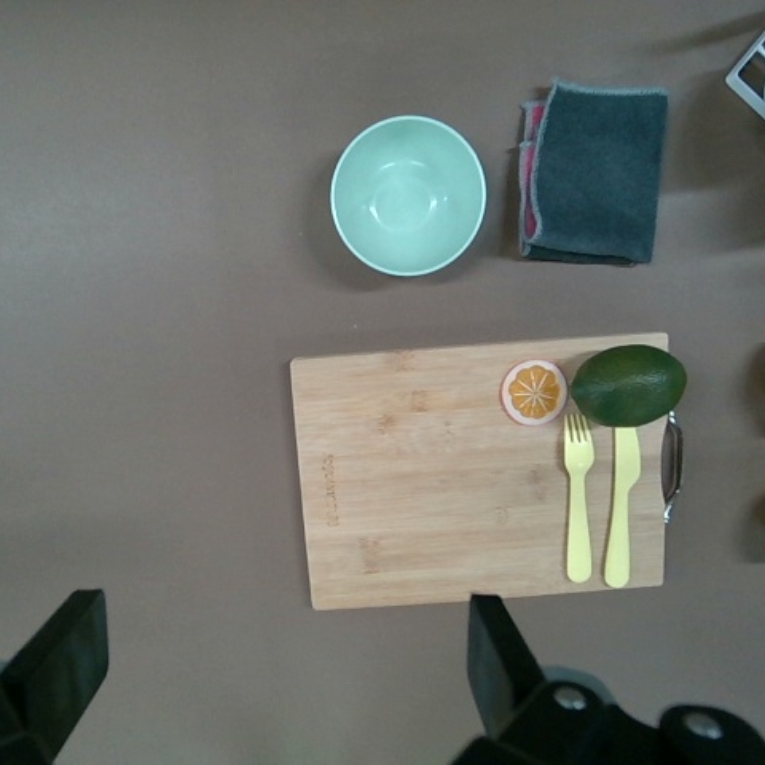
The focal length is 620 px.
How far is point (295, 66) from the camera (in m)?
0.51
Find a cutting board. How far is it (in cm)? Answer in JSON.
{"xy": [434, 498], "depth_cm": 55.5}
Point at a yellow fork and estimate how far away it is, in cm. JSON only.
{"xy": [579, 453], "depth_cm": 53.9}
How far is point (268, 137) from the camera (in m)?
0.52
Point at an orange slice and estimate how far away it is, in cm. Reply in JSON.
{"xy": [533, 391], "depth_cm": 53.3}
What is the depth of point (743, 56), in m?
0.50
